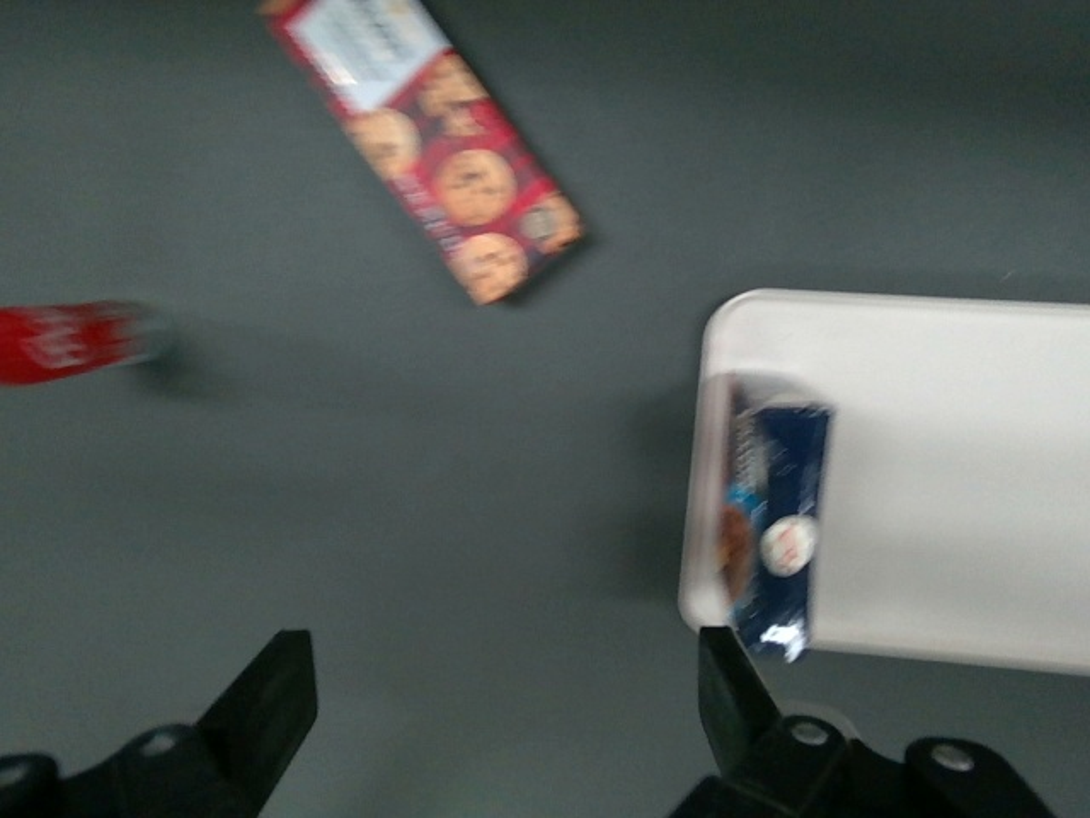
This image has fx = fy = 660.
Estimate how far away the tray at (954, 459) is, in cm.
48.7
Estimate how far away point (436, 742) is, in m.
0.56
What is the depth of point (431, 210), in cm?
43.7
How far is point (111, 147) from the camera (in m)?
0.47
